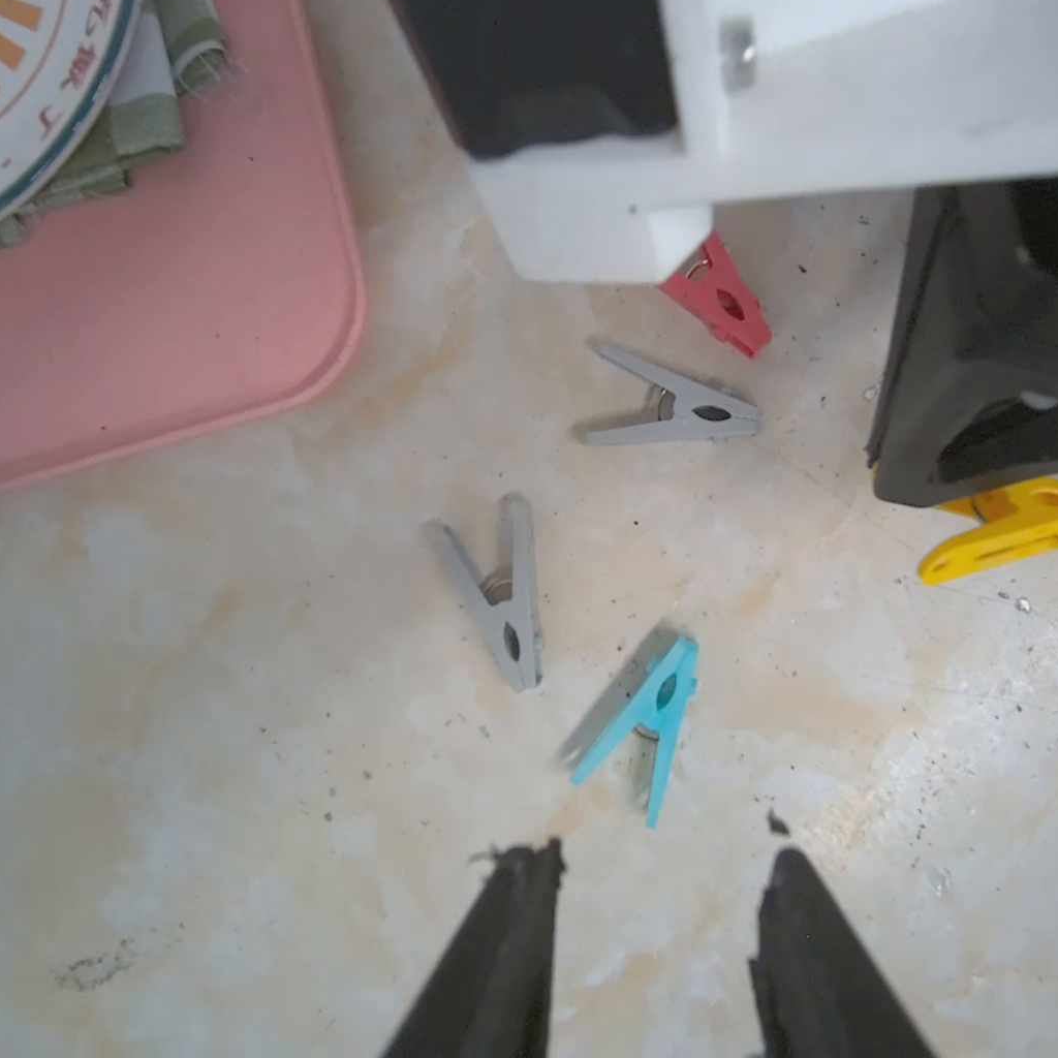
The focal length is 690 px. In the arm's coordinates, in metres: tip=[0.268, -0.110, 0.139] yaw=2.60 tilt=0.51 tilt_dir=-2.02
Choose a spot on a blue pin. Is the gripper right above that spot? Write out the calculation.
Blue pin: at (653, 711)
Where the gripper would land: (651, 663)
Error right in the image ≈ 0.000 m
Error up in the image ≈ -0.014 m
Image right, in the arm's axes = (cos(yaw), sin(yaw)) = (cos(2.60), sin(2.60)) = (-0.857, 0.516)
Image up, in the arm's axes = (-sin(yaw), cos(yaw)) = (-0.516, -0.857)
Move = error right × image right + error up × image up = 0.000 × (-0.857, 0.516) + (-0.014) × (-0.516, -0.857) = (0.007, 0.012) m
Goal = tip + move = (0.268, -0.110) + (0.007, 0.012) = (0.275, -0.098) m
Distance to move = √(0.007² + 0.012²) = 0.014 m
Lined up (within 0.02 m)? 0.014 < 0.02, so yes
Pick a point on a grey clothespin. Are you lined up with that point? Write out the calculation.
Grey clothespin: at (501, 599)
Where the gripper would land: (651, 663)
Error right in the image ≈ -0.047 m
Error up in the image ≈ 0.017 m
Image right, in the arm's axes = (cos(yaw), sin(yaw)) = (cos(2.60), sin(2.60)) = (-0.857, 0.516)
Image up, in the arm's axes = (-sin(yaw), cos(yaw)) = (-0.516, -0.857)
Move = error right × image right + error up × image up = -0.047 × (-0.857, 0.516) + 0.017 × (-0.516, -0.857) = (0.032, -0.039) m
Goal = tip + move = (0.268, -0.110) + (0.032, -0.039) = (0.300, -0.149) m
Distance to move = √(0.032² + (-0.039)²) = 0.050 m
Lined up (within 0.02 m)? 0.050 ≥ 0.02, so no
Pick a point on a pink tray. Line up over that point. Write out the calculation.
Pink tray: at (170, 319)
Where the gripper would land: (651, 663)
Error right in the image ≈ -0.159 m
Error up in the image ≈ 0.104 m
Image right, in the arm's axes = (cos(yaw), sin(yaw)) = (cos(2.60), sin(2.60)) = (-0.857, 0.516)
Image up, in the arm's axes = (-sin(yaw), cos(yaw)) = (-0.516, -0.857)
Move = error right × image right + error up × image up = -0.159 × (-0.857, 0.516) + 0.104 × (-0.516, -0.857) = (0.083, -0.171) m
Goal = tip + move = (0.268, -0.110) + (0.083, -0.171) = (0.351, -0.281) m
Distance to move = √(0.083² + (-0.171)²) = 0.190 m
Lined up before moving (within 0.02 m)? 0.190 ≥ 0.02, so no
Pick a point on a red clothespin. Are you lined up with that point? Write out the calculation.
Red clothespin: at (708, 285)
Where the gripper would land: (651, 663)
Error right in the image ≈ 0.018 m
Error up in the image ≈ 0.108 m
Image right, in the arm's axes = (cos(yaw), sin(yaw)) = (cos(2.60), sin(2.60)) = (-0.857, 0.516)
Image up, in the arm's axes = (-sin(yaw), cos(yaw)) = (-0.516, -0.857)
Move = error right × image right + error up × image up = 0.018 × (-0.857, 0.516) + 0.108 × (-0.516, -0.857) = (-0.071, -0.083) m
Goal = tip + move = (0.268, -0.110) + (-0.071, -0.083) = (0.197, -0.193) m
Distance to move = √((-0.071)² + (-0.083)²) = 0.109 m
Lined up (within 0.02 m)? 0.109 ≥ 0.02, so no
